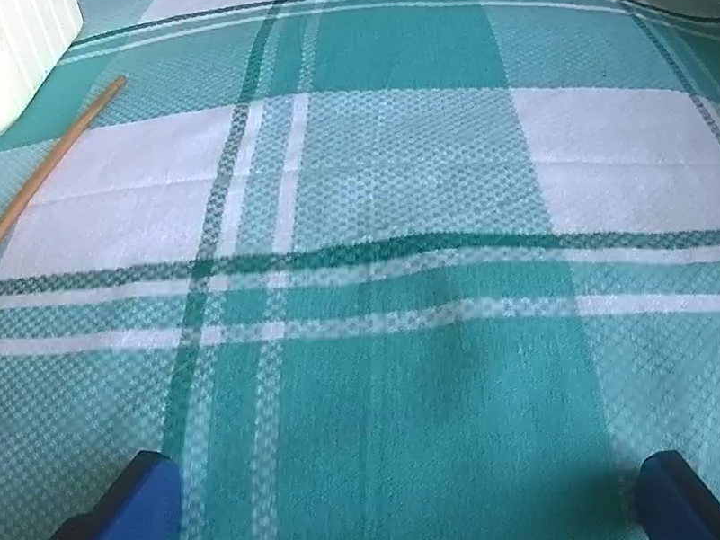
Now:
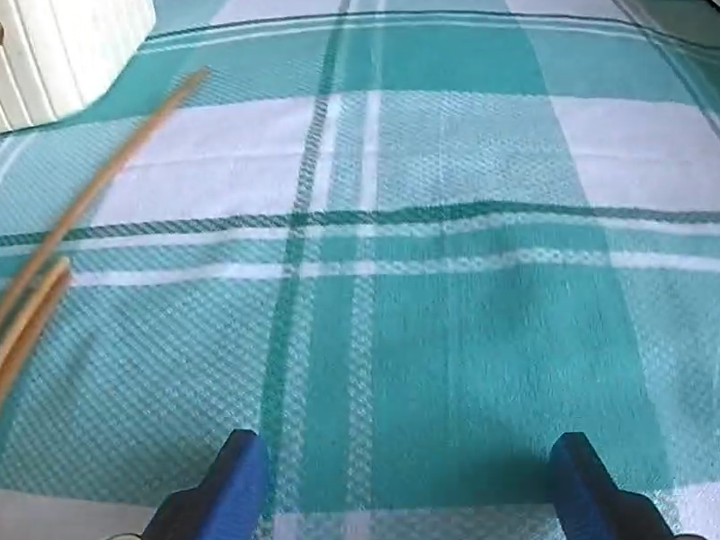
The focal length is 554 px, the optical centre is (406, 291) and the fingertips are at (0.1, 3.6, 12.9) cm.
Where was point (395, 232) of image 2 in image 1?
[312, 280]
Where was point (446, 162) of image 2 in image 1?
[378, 181]
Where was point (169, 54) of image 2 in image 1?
[92, 61]
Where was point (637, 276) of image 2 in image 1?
[610, 327]
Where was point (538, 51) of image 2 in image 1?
[499, 33]
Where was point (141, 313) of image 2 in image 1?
[34, 391]
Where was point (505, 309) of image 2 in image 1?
[440, 384]
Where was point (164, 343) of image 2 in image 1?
[55, 430]
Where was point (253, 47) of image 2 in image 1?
[179, 47]
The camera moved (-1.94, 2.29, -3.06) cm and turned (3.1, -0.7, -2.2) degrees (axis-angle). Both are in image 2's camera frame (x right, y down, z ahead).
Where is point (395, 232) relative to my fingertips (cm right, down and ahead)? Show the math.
Same point in image 1: (312, 280)
Lens distortion: small
Without the rotation = (312, 280) rotated by (-3.1, 0.7, 2.2) degrees = (319, 307)
Parallax in x = 319 - 395 = -76 px
Pixels from centre = 319 - 406 = -87 px
Depth = (focal length × move right - pixels from centre × move ahead) / parallax = (554 × (-1.94) - (-87) × (-3.06)) / (-76) = (-1074.76 - 266.22) / (-76) = -1340.98 / (-76) = 17.6 cm
Right of the camera = (x - centre x) × depth / focal length = (395 - 406) × 17.6 / 554 = -0.3 cm
Down from the camera = (y - centre y) × depth / focal length = (232 - 291) × 17.6 / 554 = -1.9 cm
From the fingertips = (right, down, depth) - fingertips = (-0.3, -1.9, 17.6) - (0.1, 3.6, 12.9) = (-0.4, -5.5, 4.7) cm
Between the fingers? no
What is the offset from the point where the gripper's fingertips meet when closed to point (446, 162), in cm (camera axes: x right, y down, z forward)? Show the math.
Same point in image 1: (378, 181)
Lens distortion: small
Without the rotation = (378, 181) rotated by (-3.1, 0.7, 2.2) degrees = (389, 211)
Parallax in x = 389 - 446 = -57 px
Pixels from centre = 389 - 406 = -17 px
Depth = (focal length × move right - pixels from centre × move ahead) / parallax = (554 × (-1.94) - (-17) × (-3.06)) / (-57) = (-1074.76 - 52.02) / (-57) = -1126.78 / (-57) = 19.8 cm
Right of the camera = (x - centre x) × depth / focal length = (446 - 406) × 19.8 / 554 = 1.4 cm
Down from the camera = (y - centre y) × depth / focal length = (162 - 291) × 19.8 / 554 = -4.6 cm
From the fingertips = (right, down, depth) - fingertips = (1.4, -4.6, 19.8) - (0.1, 3.6, 12.9) = (1.3, -8.2, 6.9) cm
Between the fingers? no
